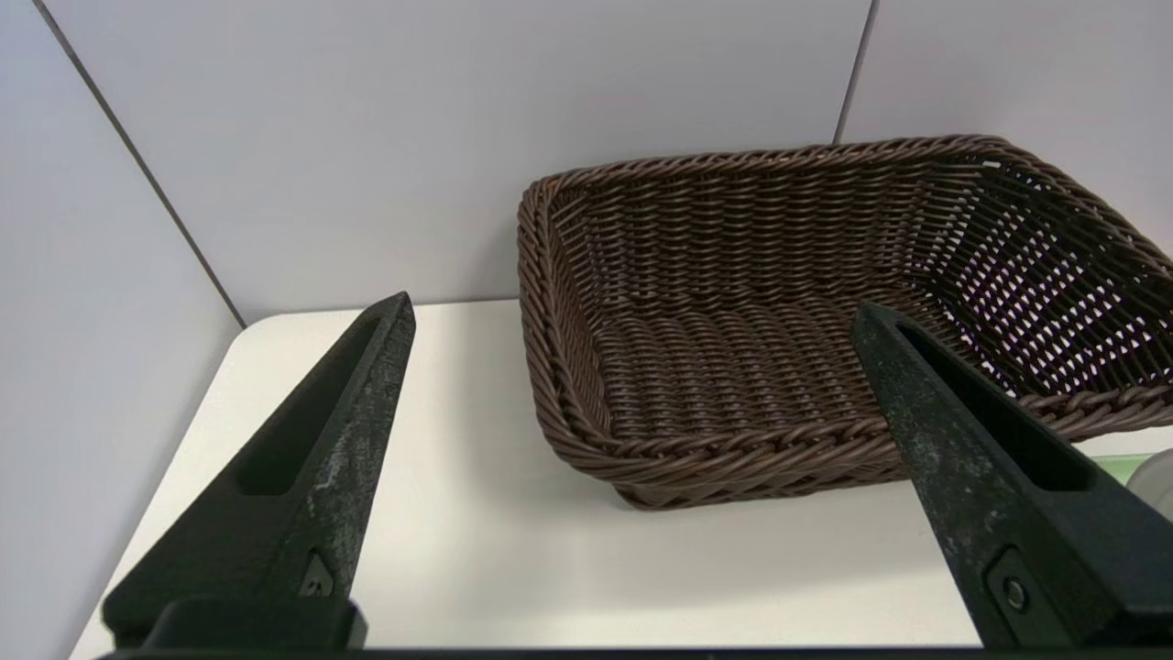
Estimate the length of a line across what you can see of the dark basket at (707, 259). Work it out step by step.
Physical size ≈ 19.1 cm
Opposite edges: (833, 146), (865, 483)
Size in the image = √((865 − 833)² + (483 − 146)²) = 339 px
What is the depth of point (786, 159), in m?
0.339
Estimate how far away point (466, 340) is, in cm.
40.2
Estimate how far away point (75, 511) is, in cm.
28.1
